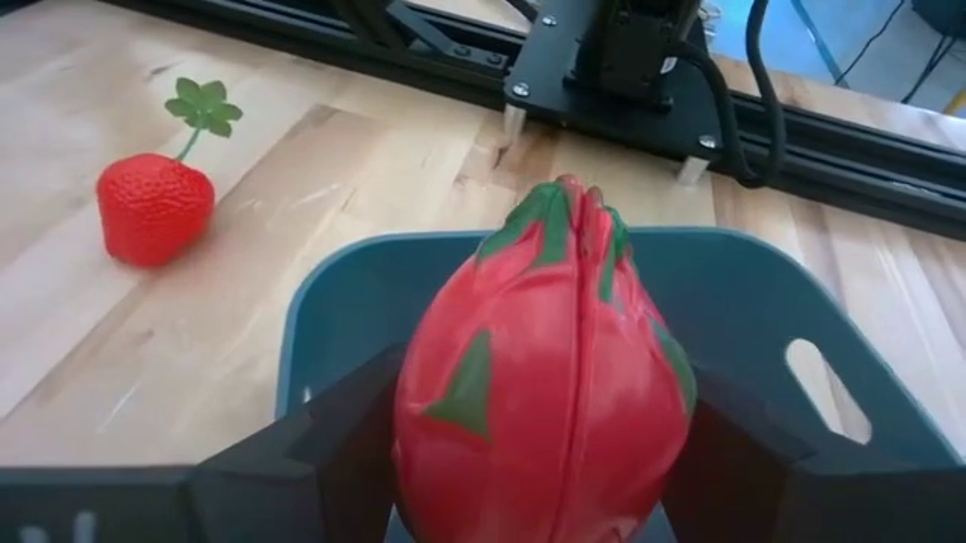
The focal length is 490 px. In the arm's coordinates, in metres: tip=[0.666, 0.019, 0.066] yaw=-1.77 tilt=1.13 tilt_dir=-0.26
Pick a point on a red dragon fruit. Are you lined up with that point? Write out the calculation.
Red dragon fruit: at (545, 376)
Where the gripper would land if lowered straight down: (526, 358)
Offset right in the picture ~ -0.006 m, after correcting for the viewing angle (in raw pixels, the point is right of the landing spot)
Offset up in the picture ~ -0.027 m
Picture right, in the arm's axes = (cos(yaw), sin(yaw)) = (cos(-1.77), sin(-1.77)) = (-0.198, -0.980)
Picture up, in the arm's axes = (-sin(yaw), cos(yaw)) = (0.980, -0.198)
Move = offset right * picture right + offset up * picture up = -0.006 * (-0.198, -0.980) + (-0.027) * (0.980, -0.198) = (-0.025, 0.011) m
Goal = tip + move = (0.666, 0.019) + (-0.025, 0.011) = (0.641, 0.030) m
Length of the move = sqrt((-0.025)**2 + 0.011**2) = 0.027 m
Lined up (within 0.02 m)? 0.027 >= 0.02, so no
